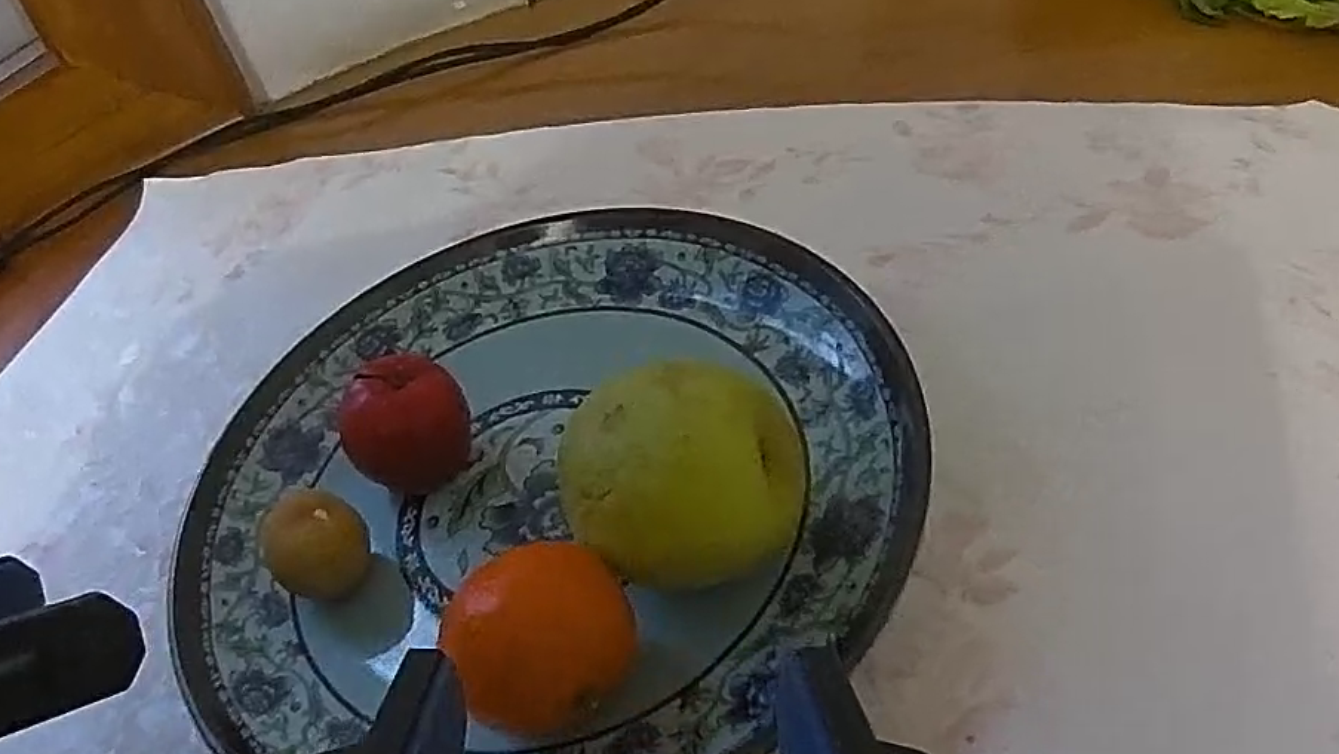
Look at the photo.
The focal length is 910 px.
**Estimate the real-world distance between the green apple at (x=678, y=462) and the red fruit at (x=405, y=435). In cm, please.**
It comes to 7.5 cm.

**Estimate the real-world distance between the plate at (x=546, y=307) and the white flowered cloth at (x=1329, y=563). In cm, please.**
It comes to 20.5 cm.

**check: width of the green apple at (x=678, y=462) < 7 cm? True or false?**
True

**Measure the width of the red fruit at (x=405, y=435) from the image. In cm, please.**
Somewhere near 3.1 cm.

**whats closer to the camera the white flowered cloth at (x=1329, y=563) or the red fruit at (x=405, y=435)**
The white flowered cloth, by the look of it.

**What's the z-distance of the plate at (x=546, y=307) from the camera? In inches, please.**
9.8 in.

